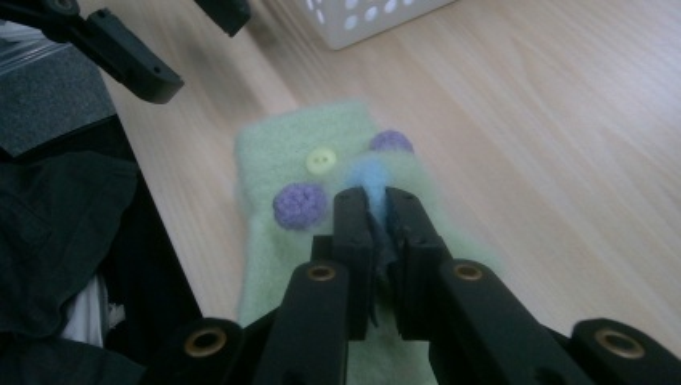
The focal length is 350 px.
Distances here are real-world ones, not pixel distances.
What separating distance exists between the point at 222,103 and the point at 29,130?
1.059 meters

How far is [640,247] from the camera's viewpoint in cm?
18.5

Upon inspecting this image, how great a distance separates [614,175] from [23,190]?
0.428 metres

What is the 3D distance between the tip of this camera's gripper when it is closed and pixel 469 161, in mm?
119

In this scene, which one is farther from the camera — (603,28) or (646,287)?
(603,28)

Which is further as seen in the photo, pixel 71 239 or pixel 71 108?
pixel 71 108

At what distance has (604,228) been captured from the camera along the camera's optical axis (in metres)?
0.189

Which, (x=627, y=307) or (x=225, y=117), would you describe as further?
(x=225, y=117)

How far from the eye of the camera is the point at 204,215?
0.196m

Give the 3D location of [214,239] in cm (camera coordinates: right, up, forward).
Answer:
(-6.8, -2.6, 19.0)

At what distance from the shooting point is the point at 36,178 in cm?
28.7

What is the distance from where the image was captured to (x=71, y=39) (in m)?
0.139

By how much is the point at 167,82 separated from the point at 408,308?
0.456 feet

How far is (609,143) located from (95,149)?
452 millimetres

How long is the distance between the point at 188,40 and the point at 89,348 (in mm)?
224

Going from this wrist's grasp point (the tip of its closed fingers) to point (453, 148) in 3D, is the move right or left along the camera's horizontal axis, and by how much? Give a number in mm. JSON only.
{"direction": "right", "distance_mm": 60}

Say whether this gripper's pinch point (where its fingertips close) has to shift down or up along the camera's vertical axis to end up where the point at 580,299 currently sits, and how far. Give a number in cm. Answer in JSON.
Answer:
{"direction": "down", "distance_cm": 4.8}

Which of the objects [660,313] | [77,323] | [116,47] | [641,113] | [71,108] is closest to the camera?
[116,47]

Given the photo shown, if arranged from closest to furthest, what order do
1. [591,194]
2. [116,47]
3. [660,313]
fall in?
[116,47], [660,313], [591,194]

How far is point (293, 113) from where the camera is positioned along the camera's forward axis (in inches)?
8.38

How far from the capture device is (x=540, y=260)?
183 mm

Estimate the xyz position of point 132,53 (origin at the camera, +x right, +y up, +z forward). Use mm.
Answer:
(-85, 57, 143)

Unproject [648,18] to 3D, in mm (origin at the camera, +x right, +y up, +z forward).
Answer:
(221, 125, 250)

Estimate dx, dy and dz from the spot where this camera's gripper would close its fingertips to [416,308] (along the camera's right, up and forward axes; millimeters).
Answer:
(7, -18, -39)

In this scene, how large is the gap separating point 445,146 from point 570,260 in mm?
91

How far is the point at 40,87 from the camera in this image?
1.007 meters

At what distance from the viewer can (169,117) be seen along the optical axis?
0.731 feet
